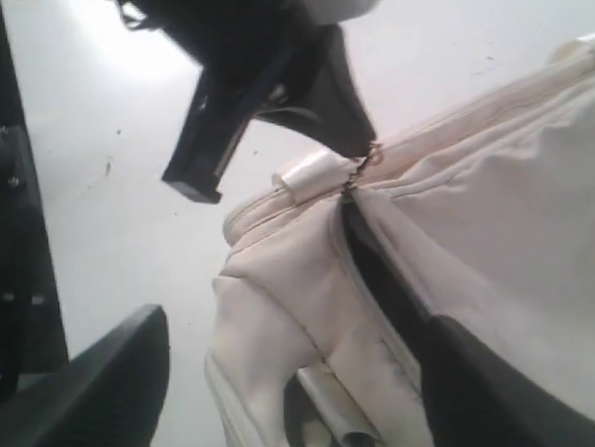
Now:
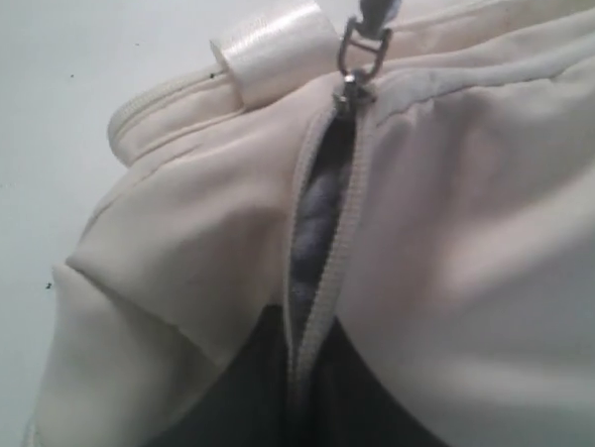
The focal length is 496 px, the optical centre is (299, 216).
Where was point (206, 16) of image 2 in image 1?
[251, 175]
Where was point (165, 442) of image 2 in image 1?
on the gripper
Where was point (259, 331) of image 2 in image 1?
on the gripper
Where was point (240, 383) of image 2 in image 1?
on the gripper
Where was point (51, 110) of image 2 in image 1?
[157, 242]
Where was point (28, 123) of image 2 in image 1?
[143, 251]
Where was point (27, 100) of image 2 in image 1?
[141, 237]
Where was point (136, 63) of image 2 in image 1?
[209, 207]
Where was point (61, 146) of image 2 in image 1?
[164, 263]
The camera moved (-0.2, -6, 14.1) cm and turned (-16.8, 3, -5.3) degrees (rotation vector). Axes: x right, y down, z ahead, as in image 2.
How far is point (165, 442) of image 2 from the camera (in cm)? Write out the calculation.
Same point in image 1: it moves with the camera, so can't triangulate
Estimated depth ≈ 6.6 cm
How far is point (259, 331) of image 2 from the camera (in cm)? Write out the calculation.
Same point in image 1: it moves with the camera, so can't triangulate
Estimated depth ≈ 10.2 cm
